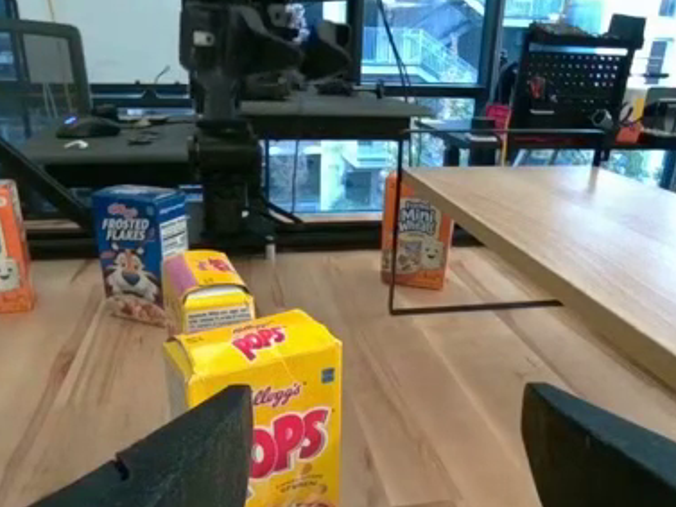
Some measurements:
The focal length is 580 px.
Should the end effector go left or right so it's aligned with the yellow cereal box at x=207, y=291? I'm going with left.
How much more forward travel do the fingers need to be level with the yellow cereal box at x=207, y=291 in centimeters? 19.8 centimetres along the approach axis.
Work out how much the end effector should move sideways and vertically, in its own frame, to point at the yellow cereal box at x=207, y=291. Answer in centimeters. It's 8.2 centimetres to the left and 4.6 centimetres down in the gripper's frame.
